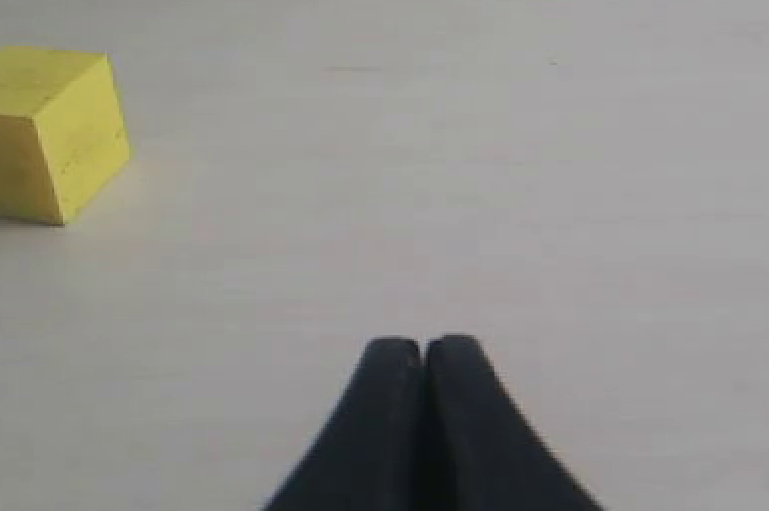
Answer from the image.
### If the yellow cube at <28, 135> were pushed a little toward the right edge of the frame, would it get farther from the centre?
No.

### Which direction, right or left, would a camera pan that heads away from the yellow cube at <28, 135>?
Right.

